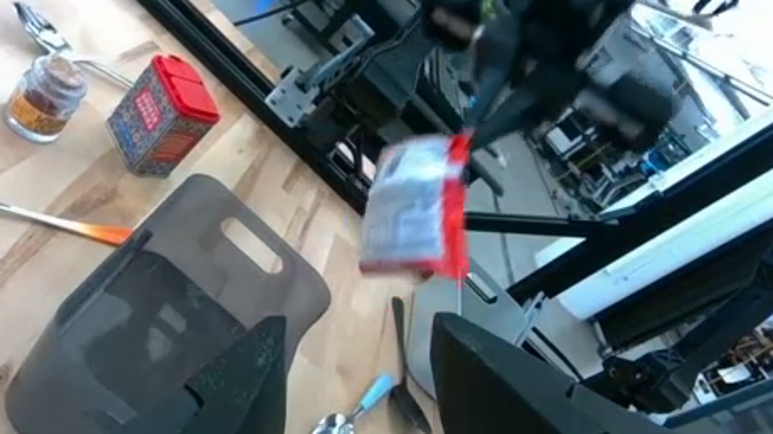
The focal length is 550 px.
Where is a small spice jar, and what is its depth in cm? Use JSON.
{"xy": [47, 95], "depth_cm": 38.4}
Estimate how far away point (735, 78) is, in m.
4.212
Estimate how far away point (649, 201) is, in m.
0.672
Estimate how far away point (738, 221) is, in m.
4.218
